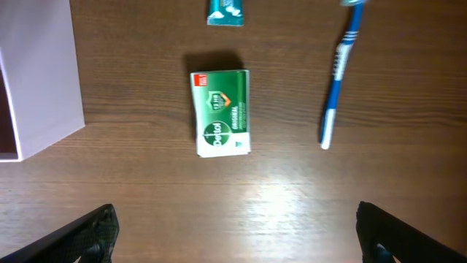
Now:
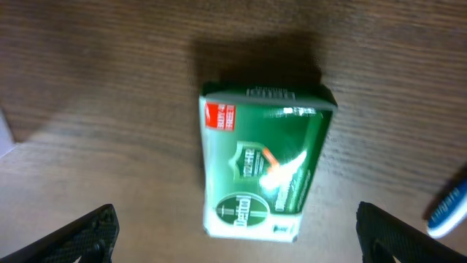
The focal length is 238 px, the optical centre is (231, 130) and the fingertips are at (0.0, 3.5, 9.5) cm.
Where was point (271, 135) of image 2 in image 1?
[223, 86]
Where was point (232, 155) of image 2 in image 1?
[207, 99]
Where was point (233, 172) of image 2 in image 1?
[209, 108]
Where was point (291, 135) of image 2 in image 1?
[232, 85]
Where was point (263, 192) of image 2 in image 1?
[225, 119]
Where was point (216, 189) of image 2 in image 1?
[202, 121]
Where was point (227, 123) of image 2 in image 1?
[203, 83]
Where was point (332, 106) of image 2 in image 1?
[246, 70]
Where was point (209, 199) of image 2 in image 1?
[199, 129]
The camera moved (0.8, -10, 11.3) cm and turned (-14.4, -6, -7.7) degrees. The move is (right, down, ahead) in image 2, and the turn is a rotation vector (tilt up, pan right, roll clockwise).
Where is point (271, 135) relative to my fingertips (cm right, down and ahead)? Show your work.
In image 1: (223, 86)
Lens distortion: small
With the camera's turn undone = (223, 86) rotated by (14.4, 6, 7.7) degrees = (259, 21)
Shift in y = 21 - 135 = -114 px
Pixels from centre = 21 - 130 = -109 px
Depth = (focal length * move down - pixels from centre * move ahead) / shift = (238 * (-10) - (-109) * 11.3) / (-114) = (-2380 - (-1231.7)) / (-114) = -1148.3 / (-114) = 10.1 cm
Right of the camera = (x - centre x) * depth / focal length = (271 - 231) * 10.1 / 238 = 1.7 cm
Down from the camera = (y - centre y) * depth / focal length = (135 - 130) * 10.1 / 238 = 0.2 cm
Offset = (right, down, depth) - fingertips = (1.7, 0.2, 10.1) - (0.0, 3.5, 9.5) = (1.7, -3.3, 0.6) cm
Would the fingertips close on that exact spot? no
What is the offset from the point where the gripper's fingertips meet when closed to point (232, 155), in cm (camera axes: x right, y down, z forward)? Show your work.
In image 1: (207, 99)
Lens distortion: small
With the camera's turn undone = (207, 99) rotated by (14.4, 6, 7.7) degrees = (240, 34)
Shift in y = 34 - 155 = -121 px
Pixels from centre = 34 - 130 = -96 px
Depth = (focal length * move down - pixels from centre * move ahead) / shift = (238 * (-10) - (-96) * 11.3) / (-121) = (-2380 - (-1084.8)) / (-121) = -1295.2 / (-121) = 10.7 cm
Right of the camera = (x - centre x) * depth / focal length = (232 - 231) * 10.7 / 238 = 0.0 cm
Down from the camera = (y - centre y) * depth / focal length = (155 - 130) * 10.7 / 238 = 1.1 cm
Offset = (right, down, depth) - fingertips = (0.0, 1.1, 10.7) - (0.0, 3.5, 9.5) = (0.0, -2.4, 1.2) cm
Would the fingertips close on that exact spot? no
